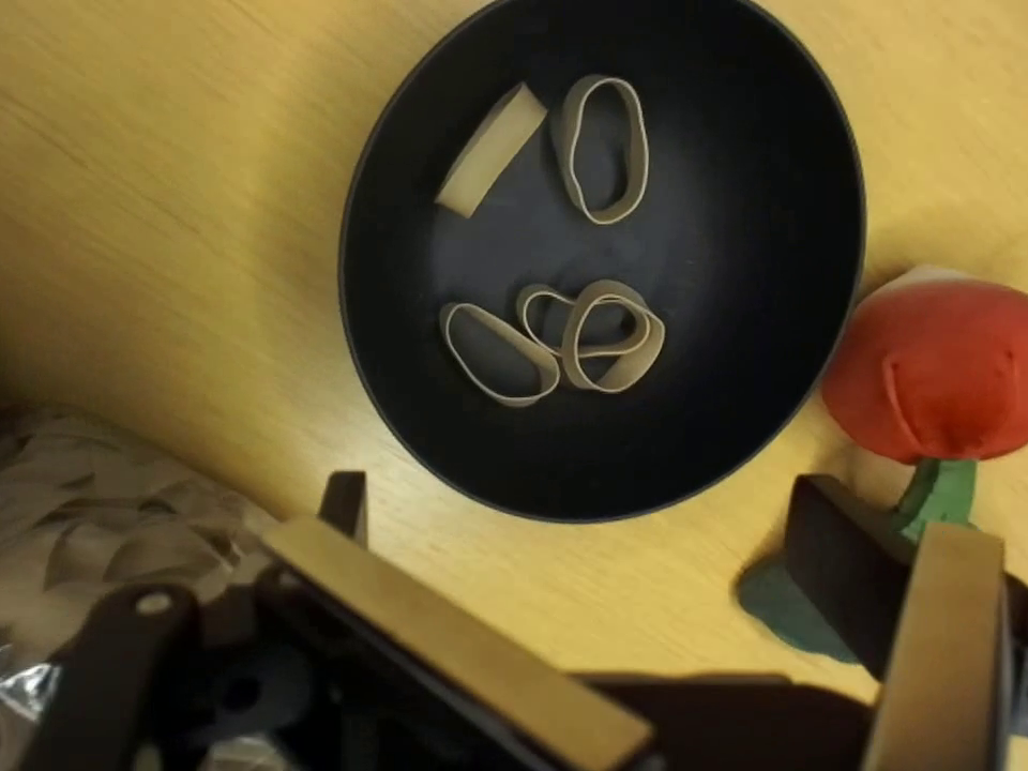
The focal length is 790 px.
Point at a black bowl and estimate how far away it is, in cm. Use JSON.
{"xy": [740, 267], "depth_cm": 30.6}
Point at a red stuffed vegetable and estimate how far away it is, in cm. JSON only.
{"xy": [953, 368], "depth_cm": 28.6}
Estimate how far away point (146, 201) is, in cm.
28.0
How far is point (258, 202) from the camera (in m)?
0.286
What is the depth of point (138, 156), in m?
0.275
